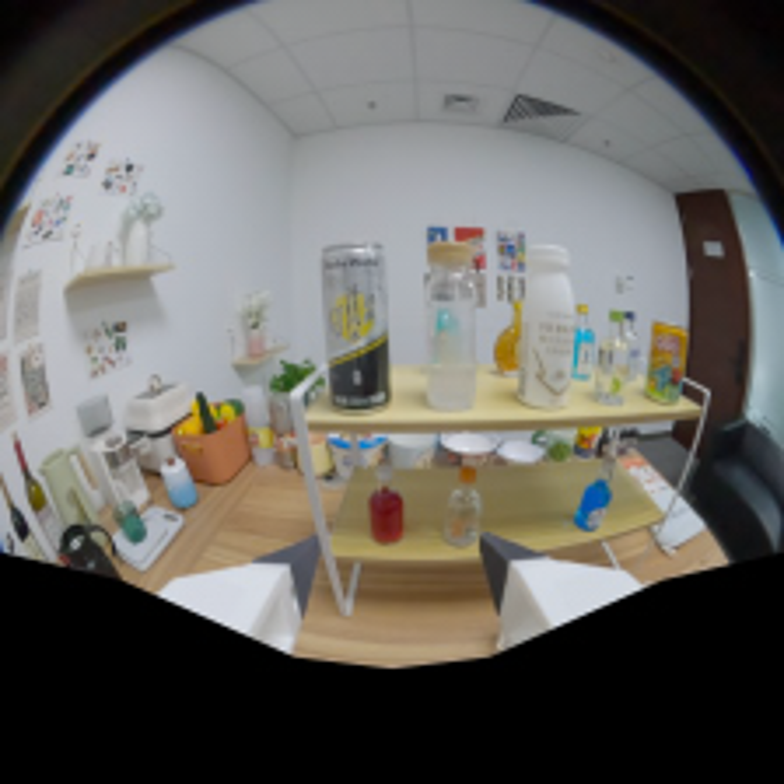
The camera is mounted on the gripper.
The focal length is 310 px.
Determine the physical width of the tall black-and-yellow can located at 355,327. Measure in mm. 49 millimeters
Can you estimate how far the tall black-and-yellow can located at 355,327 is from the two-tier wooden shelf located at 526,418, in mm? 162 millimeters
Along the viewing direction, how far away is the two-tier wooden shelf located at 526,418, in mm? 244 millimeters
